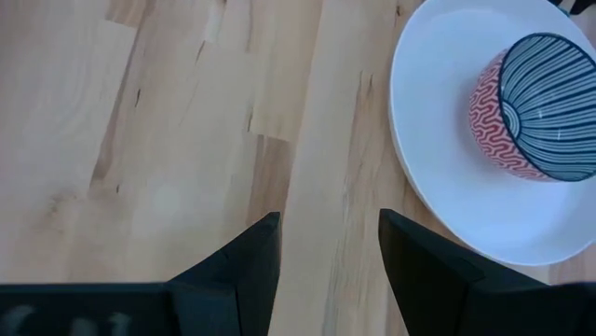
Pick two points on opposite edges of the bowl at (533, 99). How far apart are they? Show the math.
True size ~ 11.7 cm
Opposite edges: (532, 34), (532, 179)
Apparent size = 179 - 34 = 145 px
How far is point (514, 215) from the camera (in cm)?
27.9
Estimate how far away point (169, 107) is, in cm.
21.5
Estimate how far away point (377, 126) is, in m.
0.259
